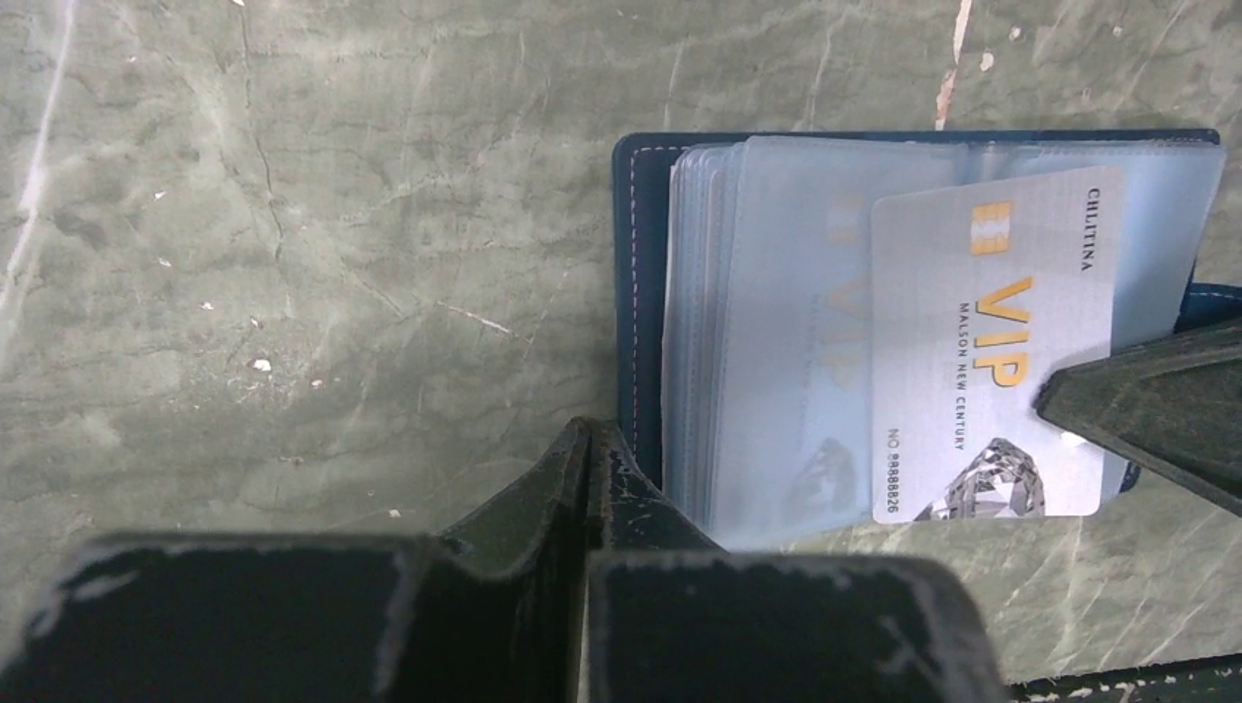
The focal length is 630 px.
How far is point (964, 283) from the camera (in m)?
0.143
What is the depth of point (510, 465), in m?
0.151
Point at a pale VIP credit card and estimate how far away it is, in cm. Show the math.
Pixel: (993, 252)
Edge pixels: (873, 344), (1107, 344)
Span in pixels = 1107 − 873 = 234 px
Physical span ≈ 5.7 cm
Distance = focal length × physical span ÷ span in pixels = 630 × 5.7 ÷ 234 = 15.3 cm
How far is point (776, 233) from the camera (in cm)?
13.1
